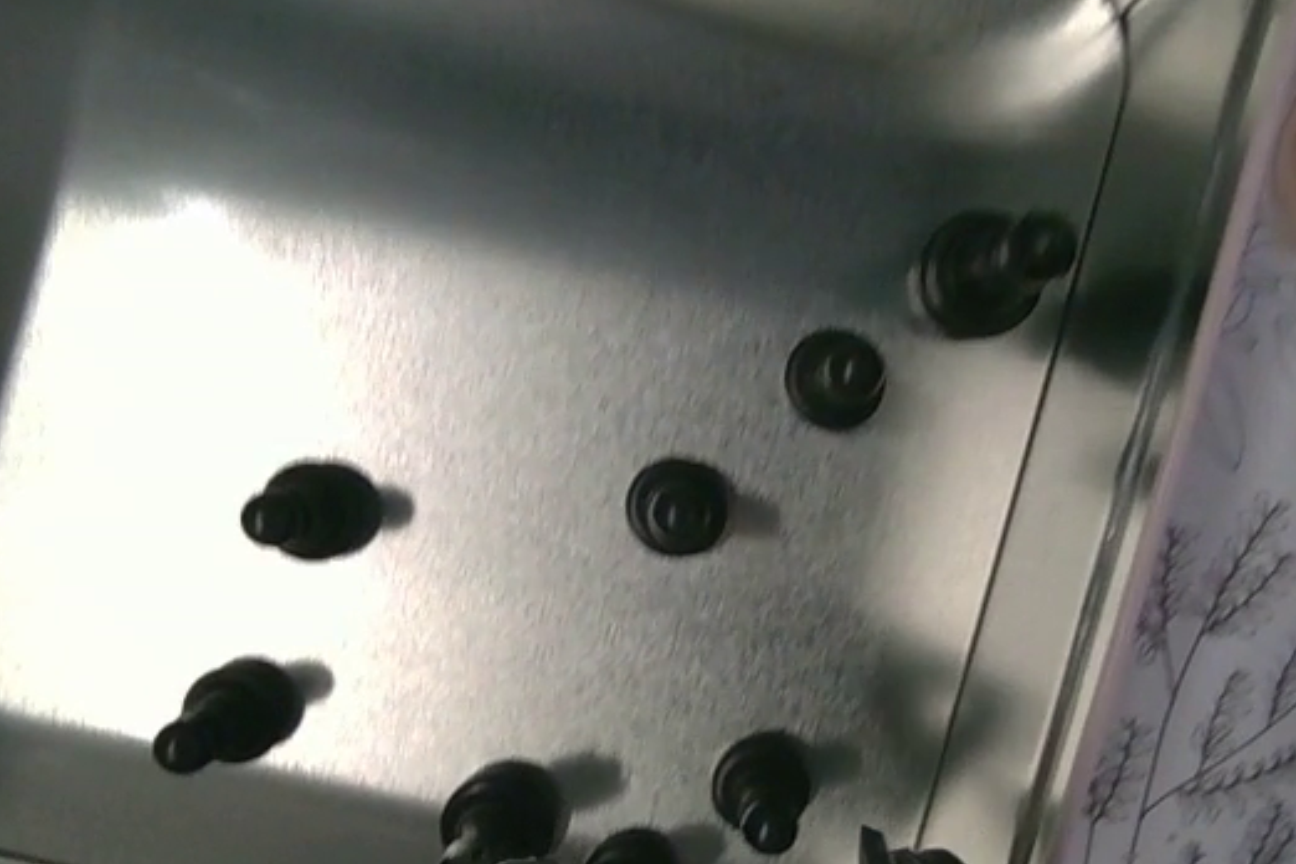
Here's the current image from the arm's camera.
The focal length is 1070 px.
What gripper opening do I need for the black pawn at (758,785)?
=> 1.6 cm
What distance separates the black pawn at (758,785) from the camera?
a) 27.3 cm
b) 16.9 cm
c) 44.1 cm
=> b
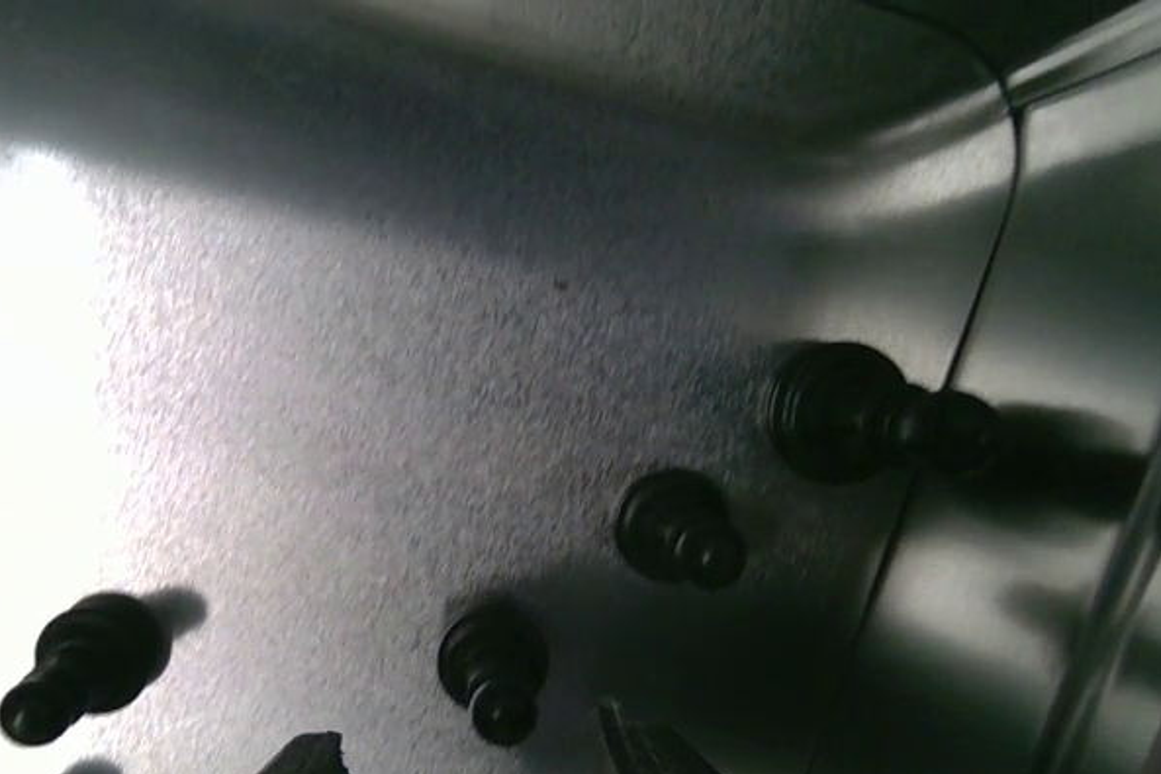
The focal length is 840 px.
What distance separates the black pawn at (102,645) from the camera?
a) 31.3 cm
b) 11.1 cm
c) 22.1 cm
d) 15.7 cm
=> b
